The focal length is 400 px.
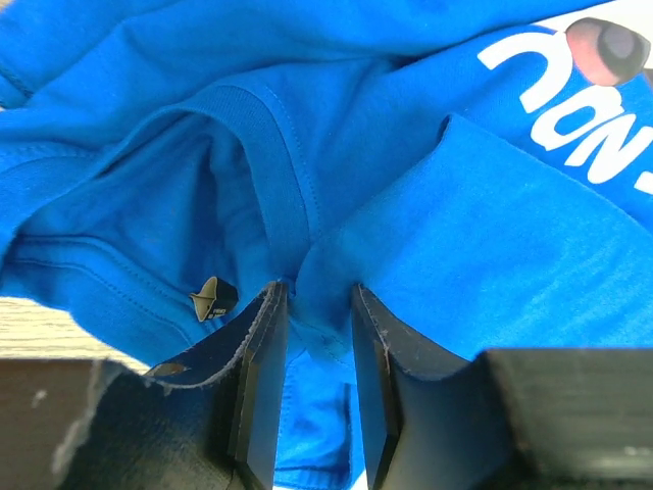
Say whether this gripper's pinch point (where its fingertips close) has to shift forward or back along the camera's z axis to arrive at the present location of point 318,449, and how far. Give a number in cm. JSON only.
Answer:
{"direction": "forward", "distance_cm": 3.4}

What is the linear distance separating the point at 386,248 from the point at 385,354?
0.051 meters

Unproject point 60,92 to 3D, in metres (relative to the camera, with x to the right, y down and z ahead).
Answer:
(-0.080, -0.047, 0.119)

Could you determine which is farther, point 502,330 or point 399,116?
point 502,330

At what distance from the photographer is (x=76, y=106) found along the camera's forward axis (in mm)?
120

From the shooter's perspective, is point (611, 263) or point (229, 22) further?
point (611, 263)

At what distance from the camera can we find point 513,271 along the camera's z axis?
140mm

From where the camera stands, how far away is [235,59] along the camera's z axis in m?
0.124

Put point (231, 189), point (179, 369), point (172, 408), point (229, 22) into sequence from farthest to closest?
1. point (231, 189)
2. point (229, 22)
3. point (179, 369)
4. point (172, 408)

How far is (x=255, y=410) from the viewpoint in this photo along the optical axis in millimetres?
84

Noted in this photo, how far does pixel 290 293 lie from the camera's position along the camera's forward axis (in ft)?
0.463

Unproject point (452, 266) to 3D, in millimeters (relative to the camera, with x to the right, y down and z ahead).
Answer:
(43, 7, 138)

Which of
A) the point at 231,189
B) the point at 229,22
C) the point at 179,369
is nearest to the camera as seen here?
the point at 179,369

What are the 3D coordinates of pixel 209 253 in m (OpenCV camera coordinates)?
(-0.042, 0.002, 0.143)

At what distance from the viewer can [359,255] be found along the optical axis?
0.426 ft

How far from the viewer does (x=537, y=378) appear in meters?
0.033

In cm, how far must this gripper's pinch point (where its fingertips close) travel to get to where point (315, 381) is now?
4.9

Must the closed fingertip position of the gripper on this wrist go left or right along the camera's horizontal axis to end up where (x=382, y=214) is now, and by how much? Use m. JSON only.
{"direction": "right", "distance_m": 0.020}

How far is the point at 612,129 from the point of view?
0.142 metres

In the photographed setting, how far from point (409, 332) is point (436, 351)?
0.013m

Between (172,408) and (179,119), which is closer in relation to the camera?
(172,408)

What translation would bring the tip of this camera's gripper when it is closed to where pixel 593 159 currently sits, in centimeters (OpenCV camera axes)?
(10.7, -5.2, 0.6)

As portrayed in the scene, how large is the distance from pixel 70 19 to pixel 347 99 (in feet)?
0.284

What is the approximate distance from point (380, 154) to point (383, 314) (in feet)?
0.176

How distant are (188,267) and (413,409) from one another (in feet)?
0.336

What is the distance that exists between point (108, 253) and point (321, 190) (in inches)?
2.85

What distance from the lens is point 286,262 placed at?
138mm
